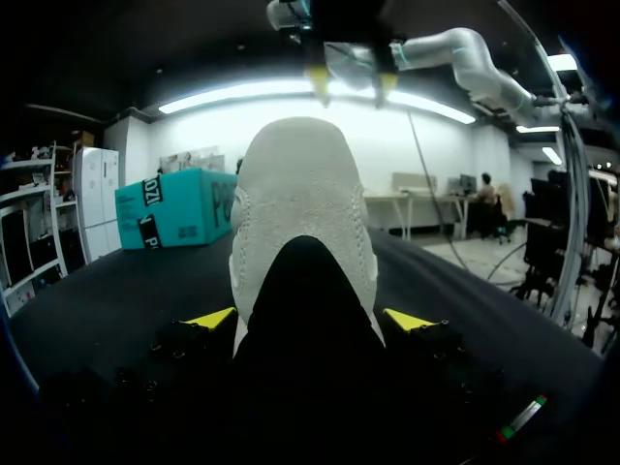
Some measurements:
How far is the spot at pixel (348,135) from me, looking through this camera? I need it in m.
2.965 m

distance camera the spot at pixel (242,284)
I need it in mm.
95 mm

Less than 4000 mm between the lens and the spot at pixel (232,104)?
Yep

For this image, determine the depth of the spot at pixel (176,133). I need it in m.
2.619 m

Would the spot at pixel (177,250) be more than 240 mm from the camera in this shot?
Yep

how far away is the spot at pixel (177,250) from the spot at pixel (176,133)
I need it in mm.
3547 mm

